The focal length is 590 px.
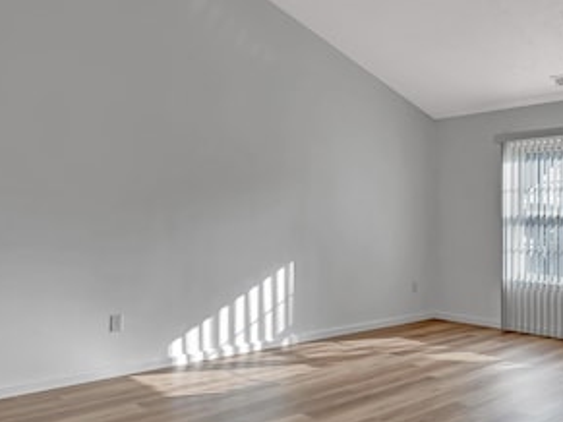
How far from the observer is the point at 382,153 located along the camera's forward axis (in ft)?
21.3

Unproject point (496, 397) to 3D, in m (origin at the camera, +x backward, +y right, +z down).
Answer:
(-3.79, 1.46, 1.27)

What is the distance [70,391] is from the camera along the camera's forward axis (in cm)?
446

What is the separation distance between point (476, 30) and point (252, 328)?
3.34m

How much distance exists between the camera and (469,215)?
6.56 meters

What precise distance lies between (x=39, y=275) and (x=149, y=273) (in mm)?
789

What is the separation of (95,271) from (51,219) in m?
0.50

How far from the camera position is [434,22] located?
5.01 meters

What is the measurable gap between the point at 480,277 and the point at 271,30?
3501 mm

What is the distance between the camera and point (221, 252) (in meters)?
5.35

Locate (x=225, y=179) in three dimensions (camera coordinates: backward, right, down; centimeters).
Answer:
(-540, -46, -29)

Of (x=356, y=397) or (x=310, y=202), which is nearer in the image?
(x=356, y=397)

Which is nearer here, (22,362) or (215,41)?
(22,362)

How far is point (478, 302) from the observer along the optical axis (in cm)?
645

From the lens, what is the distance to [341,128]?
617 centimetres

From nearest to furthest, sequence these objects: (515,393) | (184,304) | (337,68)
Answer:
(515,393) < (184,304) < (337,68)

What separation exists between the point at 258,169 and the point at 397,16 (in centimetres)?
188

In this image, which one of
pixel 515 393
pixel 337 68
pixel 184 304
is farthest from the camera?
pixel 337 68

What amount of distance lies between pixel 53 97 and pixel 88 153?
454 mm

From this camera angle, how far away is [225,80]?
5.40 metres

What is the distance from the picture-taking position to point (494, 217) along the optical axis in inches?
247

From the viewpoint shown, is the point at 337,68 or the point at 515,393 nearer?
the point at 515,393

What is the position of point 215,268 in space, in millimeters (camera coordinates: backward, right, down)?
(-5323, -530, 497)
